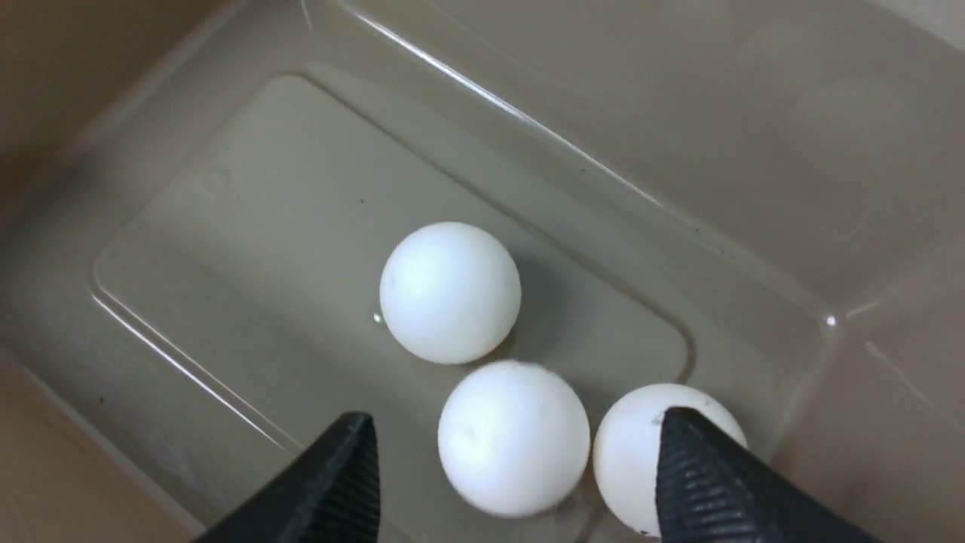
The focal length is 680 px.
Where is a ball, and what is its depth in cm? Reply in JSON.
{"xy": [514, 424], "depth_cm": 16.4}
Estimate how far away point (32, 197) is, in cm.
21.9
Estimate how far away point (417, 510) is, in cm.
19.0
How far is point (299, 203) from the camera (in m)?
0.221
